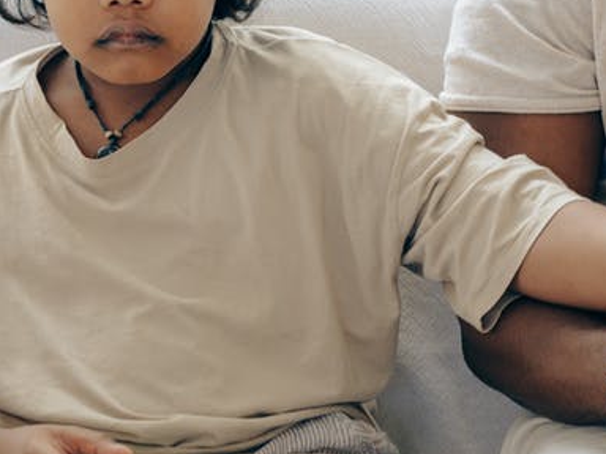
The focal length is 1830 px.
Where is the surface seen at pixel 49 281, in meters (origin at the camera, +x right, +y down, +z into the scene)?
(-0.23, 0.05, 1.64)

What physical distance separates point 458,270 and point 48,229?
37 cm

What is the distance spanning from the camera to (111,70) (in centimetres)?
159

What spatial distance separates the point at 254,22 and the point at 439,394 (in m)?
0.42

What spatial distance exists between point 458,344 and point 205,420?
1.10 feet

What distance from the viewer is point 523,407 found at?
1741 mm

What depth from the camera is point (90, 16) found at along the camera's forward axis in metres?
1.58

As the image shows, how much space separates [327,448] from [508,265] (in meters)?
0.23

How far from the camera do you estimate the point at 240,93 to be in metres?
1.68

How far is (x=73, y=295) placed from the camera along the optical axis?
1.64m

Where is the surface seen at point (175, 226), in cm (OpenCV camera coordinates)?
(-11, 0, 164)

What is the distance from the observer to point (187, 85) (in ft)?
5.56

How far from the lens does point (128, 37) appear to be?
5.19 feet

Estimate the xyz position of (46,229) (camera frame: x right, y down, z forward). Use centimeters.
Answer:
(-23, 0, 164)

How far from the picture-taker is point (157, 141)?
165 cm

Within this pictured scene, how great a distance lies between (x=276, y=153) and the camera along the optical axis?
1660mm

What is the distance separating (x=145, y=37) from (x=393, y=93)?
9.3 inches

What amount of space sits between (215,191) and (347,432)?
0.24m
